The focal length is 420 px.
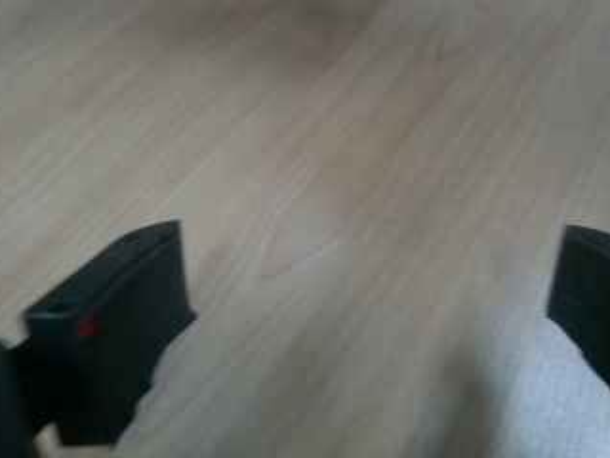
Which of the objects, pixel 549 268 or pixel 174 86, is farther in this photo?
pixel 174 86

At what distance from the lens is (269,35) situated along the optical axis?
21.3 centimetres

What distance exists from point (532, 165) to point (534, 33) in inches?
3.28

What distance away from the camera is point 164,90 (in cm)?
20.1

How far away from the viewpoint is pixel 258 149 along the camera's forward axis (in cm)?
17.3

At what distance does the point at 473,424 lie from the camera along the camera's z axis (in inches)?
4.34

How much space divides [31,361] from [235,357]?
0.231 feet

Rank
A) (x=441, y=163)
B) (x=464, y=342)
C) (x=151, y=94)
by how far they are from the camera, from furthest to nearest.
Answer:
(x=151, y=94)
(x=441, y=163)
(x=464, y=342)

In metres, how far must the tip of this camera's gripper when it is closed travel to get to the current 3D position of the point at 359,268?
0.027

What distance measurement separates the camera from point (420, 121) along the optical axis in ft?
0.559

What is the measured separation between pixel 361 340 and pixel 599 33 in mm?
185

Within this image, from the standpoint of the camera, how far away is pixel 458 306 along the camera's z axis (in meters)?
0.128

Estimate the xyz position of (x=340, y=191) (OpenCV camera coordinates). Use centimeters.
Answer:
(1.4, -1.4, 15.7)

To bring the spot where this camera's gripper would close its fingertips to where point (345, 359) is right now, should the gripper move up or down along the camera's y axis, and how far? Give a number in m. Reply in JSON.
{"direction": "down", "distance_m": 0.032}

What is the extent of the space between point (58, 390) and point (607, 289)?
3.81 inches

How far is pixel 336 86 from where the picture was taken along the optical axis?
187mm

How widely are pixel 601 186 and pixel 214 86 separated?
16.8 cm

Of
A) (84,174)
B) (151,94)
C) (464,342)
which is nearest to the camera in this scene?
(464,342)

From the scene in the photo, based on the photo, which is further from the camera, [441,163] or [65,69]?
[65,69]

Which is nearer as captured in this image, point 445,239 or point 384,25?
point 445,239

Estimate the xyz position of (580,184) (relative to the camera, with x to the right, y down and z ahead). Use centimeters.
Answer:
(10.1, -1.6, 14.5)

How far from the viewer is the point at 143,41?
0.733 ft

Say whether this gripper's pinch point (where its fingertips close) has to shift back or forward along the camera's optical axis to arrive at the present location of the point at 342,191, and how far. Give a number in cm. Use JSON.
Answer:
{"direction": "forward", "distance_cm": 4.4}

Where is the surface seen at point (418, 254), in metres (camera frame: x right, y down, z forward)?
(0.039, 0.009, 0.139)

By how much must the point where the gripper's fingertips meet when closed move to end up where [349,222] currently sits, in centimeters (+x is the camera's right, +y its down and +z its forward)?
(0.0, -1.0, 3.7)

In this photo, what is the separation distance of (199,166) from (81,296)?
112 mm

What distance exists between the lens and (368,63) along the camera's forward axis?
0.193 m
